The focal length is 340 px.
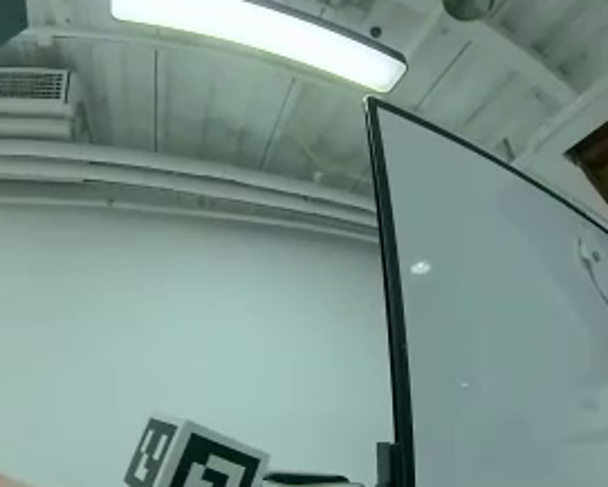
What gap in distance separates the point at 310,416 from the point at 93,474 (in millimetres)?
1287

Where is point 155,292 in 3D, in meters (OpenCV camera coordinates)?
(-0.903, 0.271, 1.971)

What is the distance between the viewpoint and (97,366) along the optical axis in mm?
1652

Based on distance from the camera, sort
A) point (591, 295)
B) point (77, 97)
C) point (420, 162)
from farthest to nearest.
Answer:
point (77, 97)
point (591, 295)
point (420, 162)

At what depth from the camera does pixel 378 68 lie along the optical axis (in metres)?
1.369

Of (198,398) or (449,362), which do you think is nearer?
(449,362)

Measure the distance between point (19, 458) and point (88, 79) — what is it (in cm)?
207.2

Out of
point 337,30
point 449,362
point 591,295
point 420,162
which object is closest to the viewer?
point 449,362

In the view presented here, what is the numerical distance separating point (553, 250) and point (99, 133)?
7.889ft

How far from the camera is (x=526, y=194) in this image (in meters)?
0.708

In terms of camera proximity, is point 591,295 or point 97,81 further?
point 97,81

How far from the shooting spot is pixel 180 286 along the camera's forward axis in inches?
80.28

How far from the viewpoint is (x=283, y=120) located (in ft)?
6.702

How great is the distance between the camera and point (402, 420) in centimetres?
33.1

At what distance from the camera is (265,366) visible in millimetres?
1932

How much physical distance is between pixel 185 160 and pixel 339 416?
1790 millimetres

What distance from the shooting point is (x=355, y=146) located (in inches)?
87.76

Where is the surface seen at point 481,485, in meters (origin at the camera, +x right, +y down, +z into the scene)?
(0.226, 0.294, 0.320)

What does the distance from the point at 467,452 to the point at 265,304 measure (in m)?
1.870

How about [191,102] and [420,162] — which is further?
[191,102]

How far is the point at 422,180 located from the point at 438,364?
0.304 meters

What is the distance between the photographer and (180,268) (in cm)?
210.1

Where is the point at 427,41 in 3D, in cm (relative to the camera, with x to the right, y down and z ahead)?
(58.3, -102.1, 158.2)
